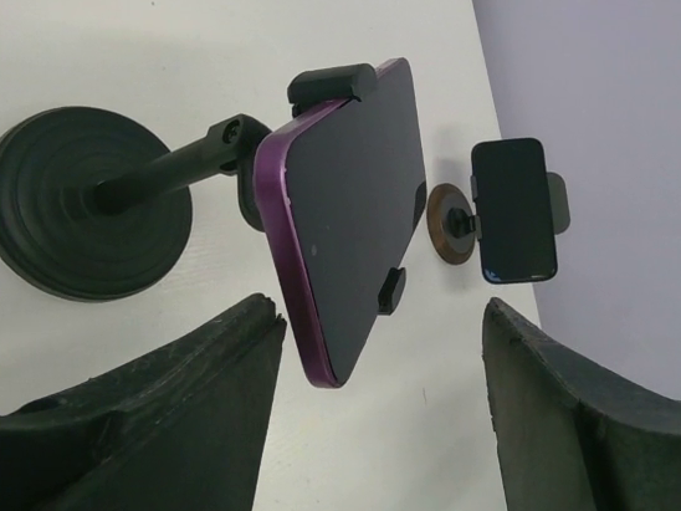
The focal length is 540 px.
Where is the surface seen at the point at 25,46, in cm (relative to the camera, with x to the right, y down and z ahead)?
(-17.5, -11.7, 31.6)

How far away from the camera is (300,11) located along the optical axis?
0.479 metres

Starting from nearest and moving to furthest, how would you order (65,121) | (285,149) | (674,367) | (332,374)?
1. (285,149)
2. (332,374)
3. (65,121)
4. (674,367)

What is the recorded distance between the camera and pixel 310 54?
482 millimetres

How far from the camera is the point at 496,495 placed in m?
0.604

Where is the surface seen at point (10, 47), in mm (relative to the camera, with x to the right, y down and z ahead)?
(-180, -114, 311)

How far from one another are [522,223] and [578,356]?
1.505 feet

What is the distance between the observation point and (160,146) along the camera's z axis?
1.156 feet

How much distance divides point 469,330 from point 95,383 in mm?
552

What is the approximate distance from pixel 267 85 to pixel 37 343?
253 mm

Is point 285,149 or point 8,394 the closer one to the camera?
point 285,149

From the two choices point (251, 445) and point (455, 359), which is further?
point (455, 359)

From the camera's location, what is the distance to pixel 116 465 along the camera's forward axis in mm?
68

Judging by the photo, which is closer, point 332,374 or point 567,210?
point 332,374

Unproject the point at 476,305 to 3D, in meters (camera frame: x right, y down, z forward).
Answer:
(0.162, 0.059, 0.628)

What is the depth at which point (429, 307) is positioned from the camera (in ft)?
1.836

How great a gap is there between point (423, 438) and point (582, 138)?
18.32 inches

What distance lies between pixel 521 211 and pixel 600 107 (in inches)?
11.01

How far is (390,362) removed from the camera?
0.503 m

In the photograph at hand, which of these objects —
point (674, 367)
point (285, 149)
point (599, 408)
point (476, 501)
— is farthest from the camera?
point (674, 367)

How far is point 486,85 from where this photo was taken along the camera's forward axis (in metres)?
0.728

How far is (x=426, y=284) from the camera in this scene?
0.560m

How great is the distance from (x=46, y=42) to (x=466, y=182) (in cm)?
46.2
